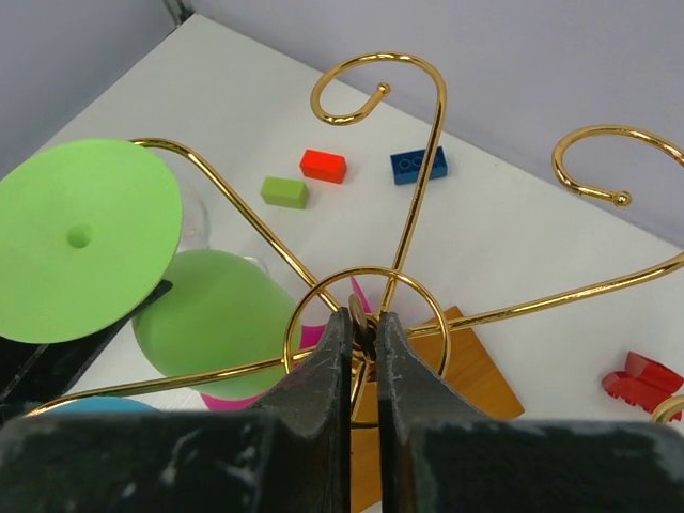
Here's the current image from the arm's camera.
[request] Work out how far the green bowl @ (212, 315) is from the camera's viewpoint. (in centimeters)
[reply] approximately 22.3 cm
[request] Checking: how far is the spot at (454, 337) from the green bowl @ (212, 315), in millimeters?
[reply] approximately 292 mm
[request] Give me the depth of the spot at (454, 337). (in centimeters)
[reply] approximately 45.2 cm
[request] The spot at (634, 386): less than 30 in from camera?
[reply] yes
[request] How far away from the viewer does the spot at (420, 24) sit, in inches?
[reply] approximately 19.4 in
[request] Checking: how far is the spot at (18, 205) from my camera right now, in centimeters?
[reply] approximately 17.2 cm
